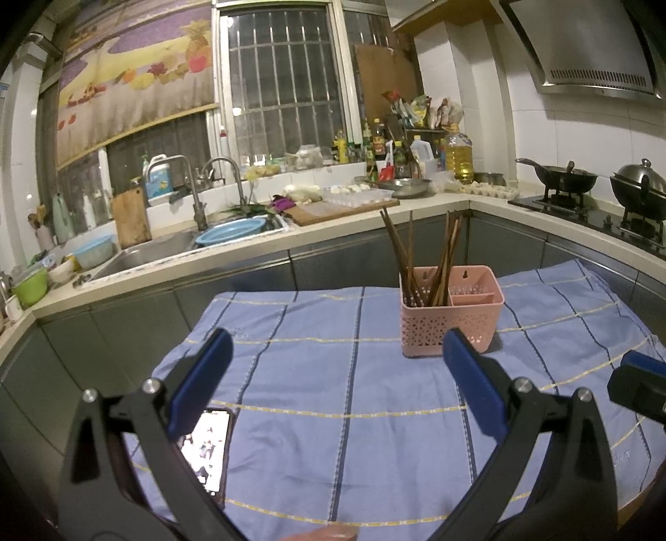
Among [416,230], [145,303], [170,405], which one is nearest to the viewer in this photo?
[170,405]

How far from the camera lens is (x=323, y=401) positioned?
0.32 m

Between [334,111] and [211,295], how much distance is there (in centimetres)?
125.6

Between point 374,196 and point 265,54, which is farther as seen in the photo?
point 265,54

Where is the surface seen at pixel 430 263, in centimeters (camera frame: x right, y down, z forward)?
(35.9, 0.0, 94.4)

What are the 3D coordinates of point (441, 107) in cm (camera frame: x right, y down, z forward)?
(57.1, -85.3, 113.2)

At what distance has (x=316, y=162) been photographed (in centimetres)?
120.2

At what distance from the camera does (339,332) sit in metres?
0.46

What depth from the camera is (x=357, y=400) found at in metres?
0.32

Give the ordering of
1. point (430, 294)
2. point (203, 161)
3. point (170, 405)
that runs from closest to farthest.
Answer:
point (170, 405)
point (430, 294)
point (203, 161)

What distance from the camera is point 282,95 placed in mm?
1226

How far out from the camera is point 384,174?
1.22m

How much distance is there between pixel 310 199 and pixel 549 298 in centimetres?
98.4

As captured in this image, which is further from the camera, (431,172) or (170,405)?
(431,172)

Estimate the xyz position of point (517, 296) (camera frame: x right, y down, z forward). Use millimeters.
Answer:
(407, 75, 475)

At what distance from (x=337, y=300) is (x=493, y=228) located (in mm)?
695

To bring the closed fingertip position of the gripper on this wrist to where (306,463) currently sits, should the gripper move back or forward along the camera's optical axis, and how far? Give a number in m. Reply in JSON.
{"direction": "forward", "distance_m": 0.106}

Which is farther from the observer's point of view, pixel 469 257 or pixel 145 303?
pixel 469 257

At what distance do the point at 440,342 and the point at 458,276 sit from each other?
4.65 inches

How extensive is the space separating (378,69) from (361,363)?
1544mm

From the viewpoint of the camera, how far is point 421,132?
1150 mm

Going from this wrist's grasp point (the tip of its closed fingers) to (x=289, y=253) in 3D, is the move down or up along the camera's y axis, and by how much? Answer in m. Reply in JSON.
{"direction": "up", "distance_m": 0.064}

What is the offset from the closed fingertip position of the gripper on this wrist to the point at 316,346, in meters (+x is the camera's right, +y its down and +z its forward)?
(-0.035, 0.109, 0.297)

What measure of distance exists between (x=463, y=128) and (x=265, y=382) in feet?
4.59

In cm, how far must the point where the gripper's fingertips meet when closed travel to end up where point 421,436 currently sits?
24.5

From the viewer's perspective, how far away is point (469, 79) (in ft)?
3.30

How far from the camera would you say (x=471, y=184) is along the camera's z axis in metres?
1.06
